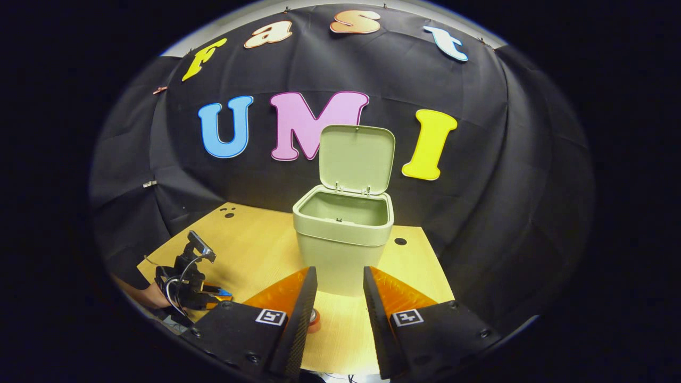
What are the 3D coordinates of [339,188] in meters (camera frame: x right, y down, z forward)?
(-0.005, -0.028, 0.464)

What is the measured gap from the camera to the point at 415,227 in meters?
0.736

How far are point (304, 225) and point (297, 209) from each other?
0.046 m

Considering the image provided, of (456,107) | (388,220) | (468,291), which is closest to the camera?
(388,220)

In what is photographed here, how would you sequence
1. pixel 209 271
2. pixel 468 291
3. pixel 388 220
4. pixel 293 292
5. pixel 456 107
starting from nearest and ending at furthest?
pixel 293 292 → pixel 388 220 → pixel 209 271 → pixel 456 107 → pixel 468 291

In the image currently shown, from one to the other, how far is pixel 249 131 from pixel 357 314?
2.548 ft

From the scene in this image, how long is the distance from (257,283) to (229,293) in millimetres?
98

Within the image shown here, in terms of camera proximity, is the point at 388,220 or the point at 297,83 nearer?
the point at 388,220

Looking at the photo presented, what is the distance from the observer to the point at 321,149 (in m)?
0.425

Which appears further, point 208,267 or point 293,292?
point 208,267

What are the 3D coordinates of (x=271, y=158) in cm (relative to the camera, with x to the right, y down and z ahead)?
(-27.4, -17.1, 61.9)

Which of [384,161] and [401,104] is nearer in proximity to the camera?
[384,161]

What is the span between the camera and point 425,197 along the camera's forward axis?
63.5 centimetres

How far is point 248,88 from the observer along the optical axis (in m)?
0.455

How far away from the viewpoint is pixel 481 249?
0.536m

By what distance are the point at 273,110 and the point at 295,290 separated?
63.1 cm

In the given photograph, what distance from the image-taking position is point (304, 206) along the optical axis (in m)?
0.370

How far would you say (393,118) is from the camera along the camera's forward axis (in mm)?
487

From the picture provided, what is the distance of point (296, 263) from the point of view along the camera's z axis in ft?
1.619

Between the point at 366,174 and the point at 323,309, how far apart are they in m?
0.407

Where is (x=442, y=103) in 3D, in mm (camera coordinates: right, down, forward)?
(349, -363, 423)

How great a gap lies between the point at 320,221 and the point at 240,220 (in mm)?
605

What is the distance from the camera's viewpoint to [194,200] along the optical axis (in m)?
0.737
